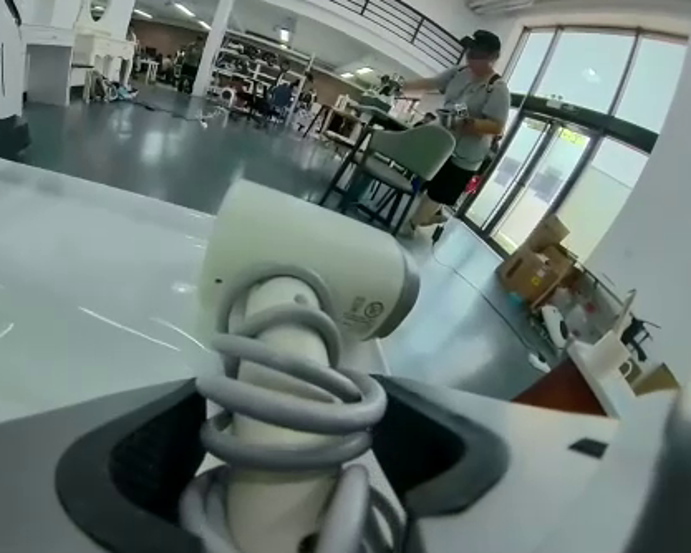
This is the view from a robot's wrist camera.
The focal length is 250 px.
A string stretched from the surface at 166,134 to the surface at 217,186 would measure 952 mm.
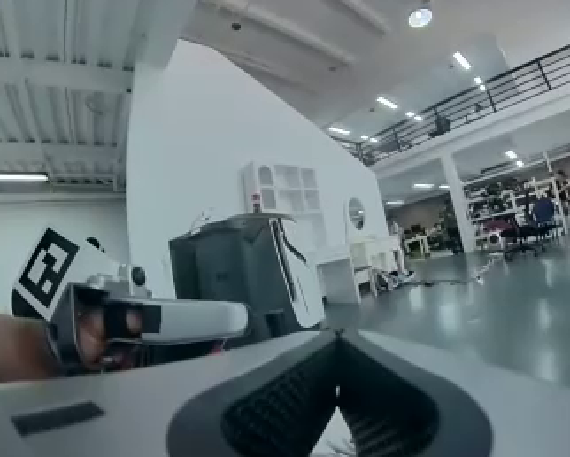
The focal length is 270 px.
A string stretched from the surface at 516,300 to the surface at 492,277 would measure 950 mm.
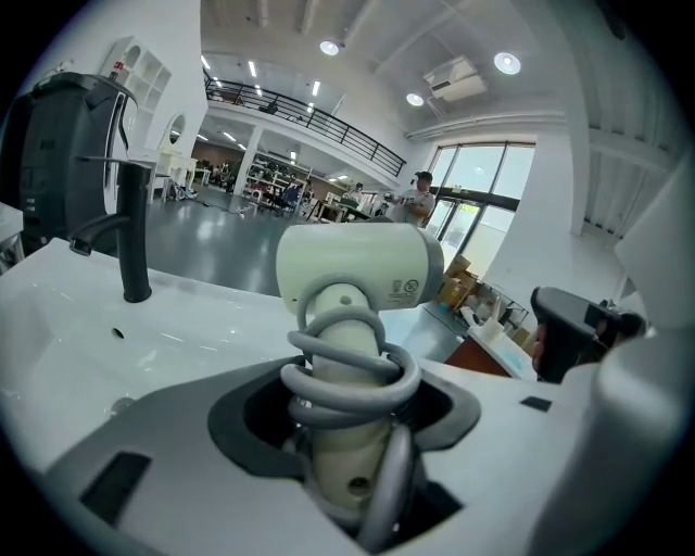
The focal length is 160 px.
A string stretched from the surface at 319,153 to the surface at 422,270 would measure 6186 mm.
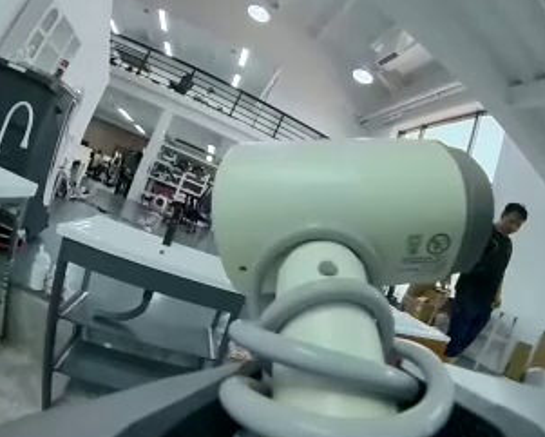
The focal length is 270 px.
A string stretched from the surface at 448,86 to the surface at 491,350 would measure 4789 mm.
